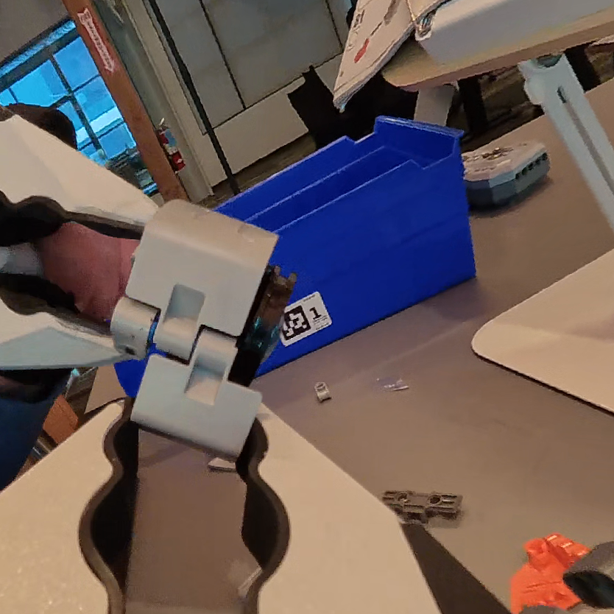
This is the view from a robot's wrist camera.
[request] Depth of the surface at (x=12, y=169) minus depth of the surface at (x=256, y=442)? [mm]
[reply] About 56 millimetres further away.
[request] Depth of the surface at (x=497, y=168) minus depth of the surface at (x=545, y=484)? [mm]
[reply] About 311 millimetres further away.
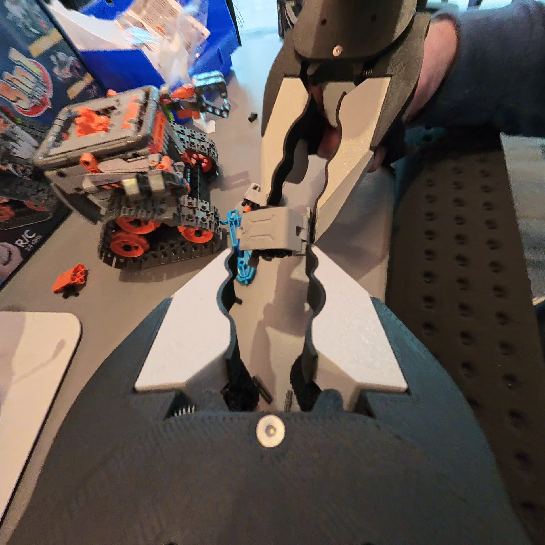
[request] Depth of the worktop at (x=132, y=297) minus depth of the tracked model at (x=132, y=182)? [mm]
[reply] About 105 millimetres further away.
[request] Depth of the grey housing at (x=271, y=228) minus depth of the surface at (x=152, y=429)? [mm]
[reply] About 85 millimetres further away.
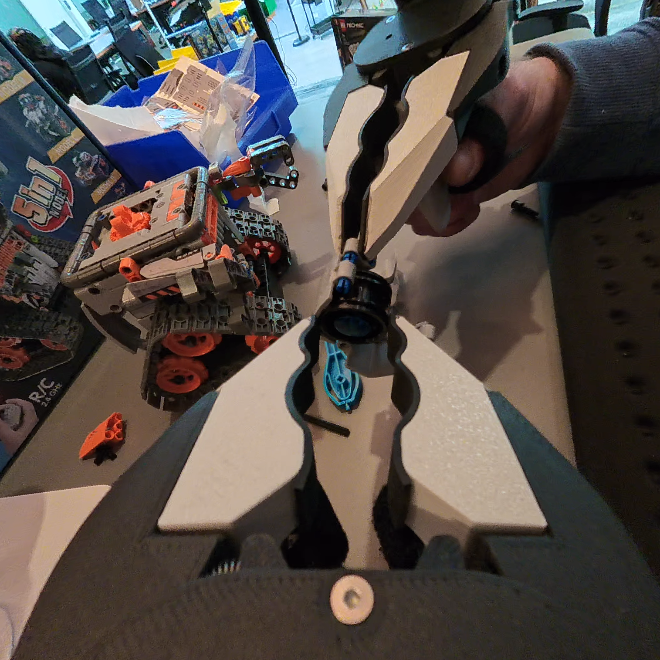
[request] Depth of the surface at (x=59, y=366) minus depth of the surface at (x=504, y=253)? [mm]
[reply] About 79 millimetres further away.
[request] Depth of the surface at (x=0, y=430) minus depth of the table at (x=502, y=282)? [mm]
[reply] About 58 millimetres further away.
